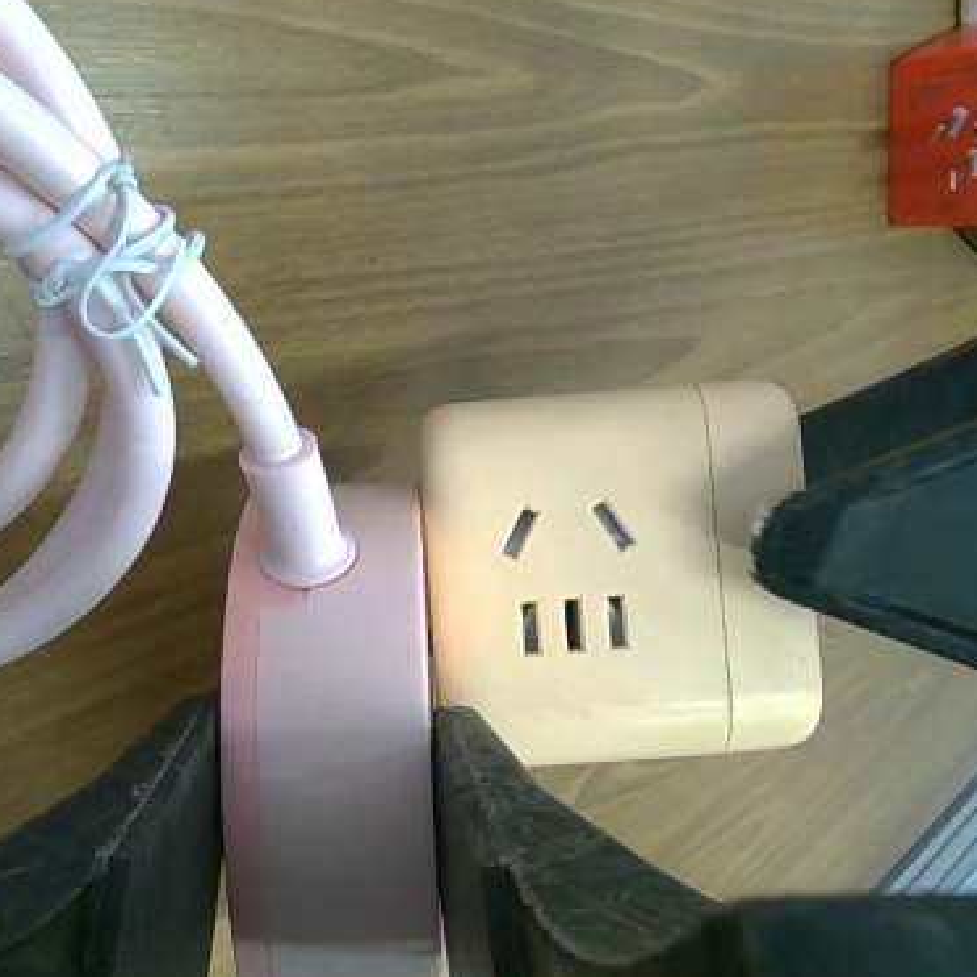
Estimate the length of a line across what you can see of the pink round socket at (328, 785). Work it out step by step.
True span ≈ 2.7 cm
Edge pixels: (224, 791), (429, 780)
Span in pixels = √((429 - 224)² + (791 - 780)²) = 205 px
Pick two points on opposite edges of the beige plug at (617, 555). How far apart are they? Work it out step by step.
True span ≈ 5.3 cm
Edge pixels: (604, 394), (635, 758)
Span in pixels = √((635 - 604)² + (758 - 394)²) = 365 px
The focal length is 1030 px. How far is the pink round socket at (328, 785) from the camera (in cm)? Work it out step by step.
Distance = focal length × true span / span in pixels = 1030 × 2.7 / 205 = 13.6 cm
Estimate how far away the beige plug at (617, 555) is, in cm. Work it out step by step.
Distance = focal length × true span / span in pixels = 1030 × 5.3 / 365 = 15.0 cm
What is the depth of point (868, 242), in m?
0.381
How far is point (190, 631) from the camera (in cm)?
20.9
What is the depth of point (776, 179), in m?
0.325
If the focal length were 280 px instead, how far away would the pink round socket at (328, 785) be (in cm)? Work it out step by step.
Distance = focal length × true span / span in pixels = 280 × 2.7 / 205 = 3.7 cm
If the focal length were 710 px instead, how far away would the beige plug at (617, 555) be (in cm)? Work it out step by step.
Distance = focal length × true span / span in pixels = 710 × 5.3 / 365 = 10.3 cm
